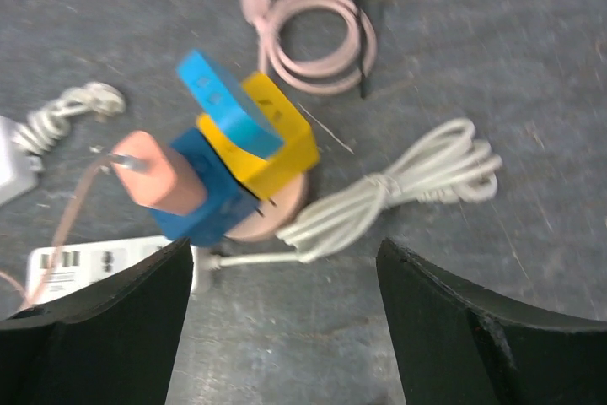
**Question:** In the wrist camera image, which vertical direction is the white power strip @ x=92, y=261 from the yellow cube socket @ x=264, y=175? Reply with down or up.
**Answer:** Down.

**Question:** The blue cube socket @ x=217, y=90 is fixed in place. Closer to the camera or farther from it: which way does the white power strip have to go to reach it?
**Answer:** Closer.

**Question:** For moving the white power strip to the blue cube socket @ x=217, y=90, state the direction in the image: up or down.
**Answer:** Up.

